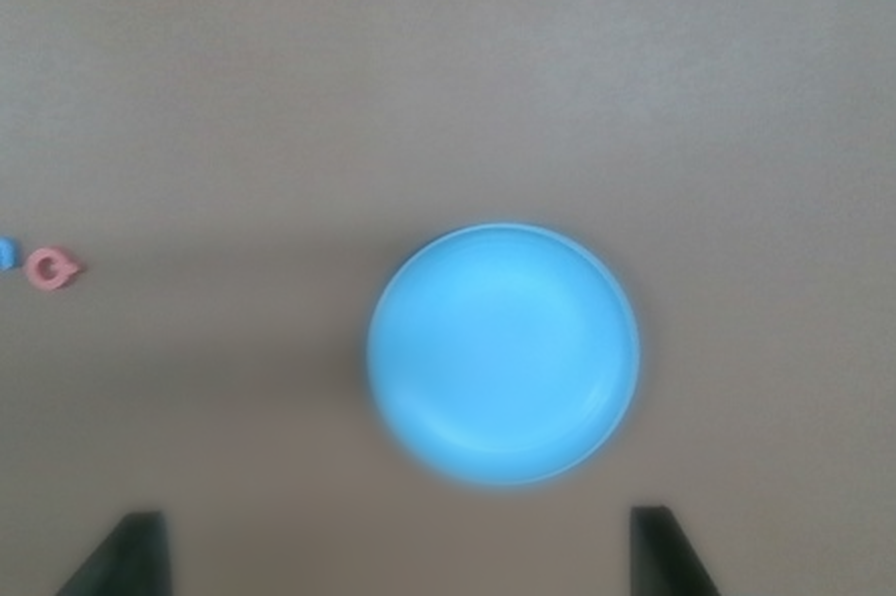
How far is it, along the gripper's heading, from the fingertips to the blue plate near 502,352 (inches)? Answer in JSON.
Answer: {"result_in": 16.5}
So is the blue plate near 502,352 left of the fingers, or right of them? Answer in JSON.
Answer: {"result": "right"}
